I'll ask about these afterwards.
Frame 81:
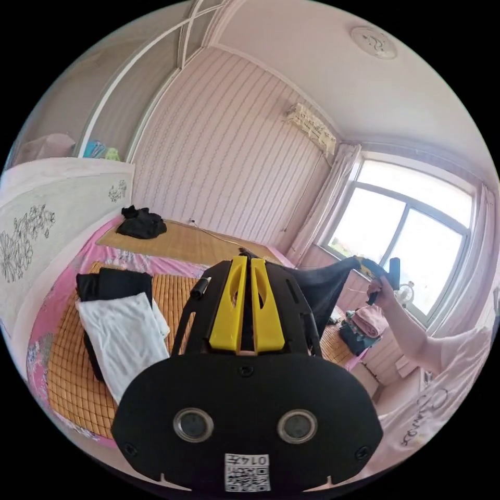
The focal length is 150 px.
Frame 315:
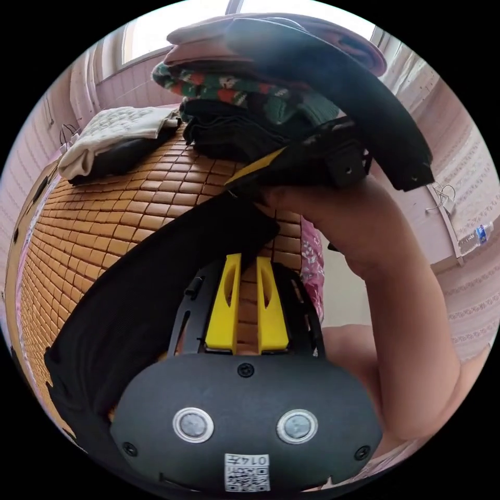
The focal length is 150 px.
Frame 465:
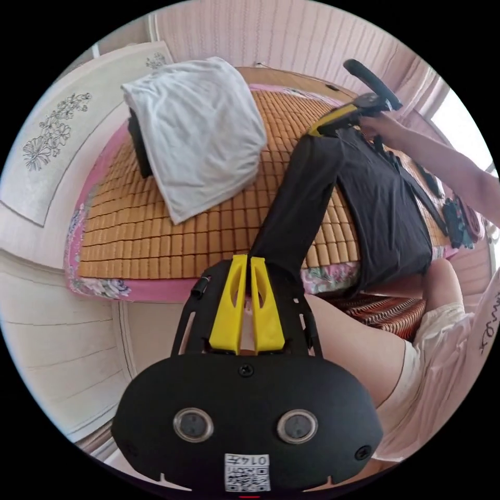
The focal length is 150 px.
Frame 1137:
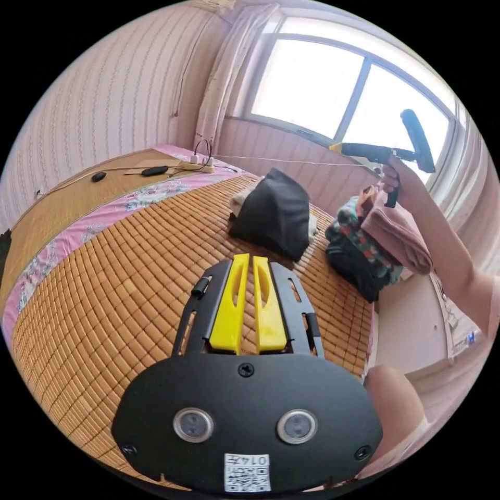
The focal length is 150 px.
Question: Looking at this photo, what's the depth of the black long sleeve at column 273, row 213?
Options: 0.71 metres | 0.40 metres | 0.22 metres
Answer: 0.40 metres

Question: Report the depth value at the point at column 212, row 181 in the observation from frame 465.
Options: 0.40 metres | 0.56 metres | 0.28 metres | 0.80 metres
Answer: 0.28 metres

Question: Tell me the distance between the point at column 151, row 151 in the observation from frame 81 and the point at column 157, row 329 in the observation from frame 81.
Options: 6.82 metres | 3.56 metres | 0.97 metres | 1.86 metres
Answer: 1.86 metres

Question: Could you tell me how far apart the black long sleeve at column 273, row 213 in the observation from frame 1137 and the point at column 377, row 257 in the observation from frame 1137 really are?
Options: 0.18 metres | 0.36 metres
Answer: 0.36 metres

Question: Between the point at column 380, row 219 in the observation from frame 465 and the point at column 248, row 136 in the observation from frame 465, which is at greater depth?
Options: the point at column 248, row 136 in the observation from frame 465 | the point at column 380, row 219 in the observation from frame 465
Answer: the point at column 380, row 219 in the observation from frame 465

